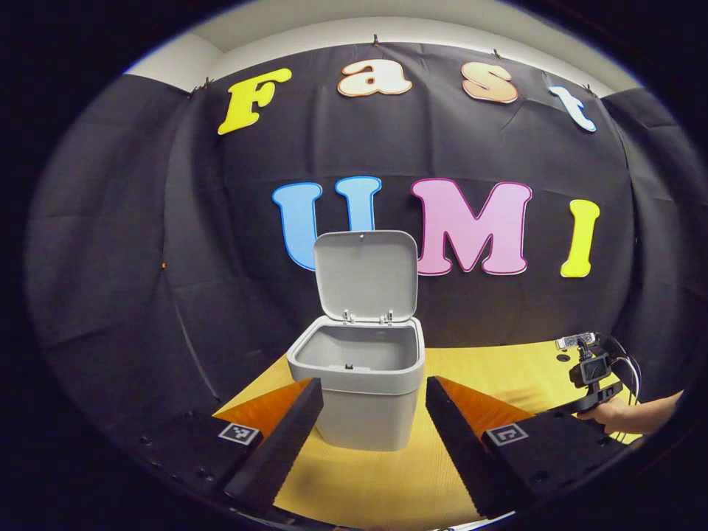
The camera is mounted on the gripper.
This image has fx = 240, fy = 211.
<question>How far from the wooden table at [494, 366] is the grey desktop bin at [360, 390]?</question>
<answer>The distance is about 57.6 cm.</answer>
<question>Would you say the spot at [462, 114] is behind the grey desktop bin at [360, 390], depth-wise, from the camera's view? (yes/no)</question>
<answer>yes</answer>
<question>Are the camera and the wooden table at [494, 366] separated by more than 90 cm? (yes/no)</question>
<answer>no</answer>
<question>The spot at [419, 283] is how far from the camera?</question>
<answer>About 69.5 cm.</answer>
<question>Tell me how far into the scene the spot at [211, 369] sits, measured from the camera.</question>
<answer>I'd say 76.9 cm.</answer>
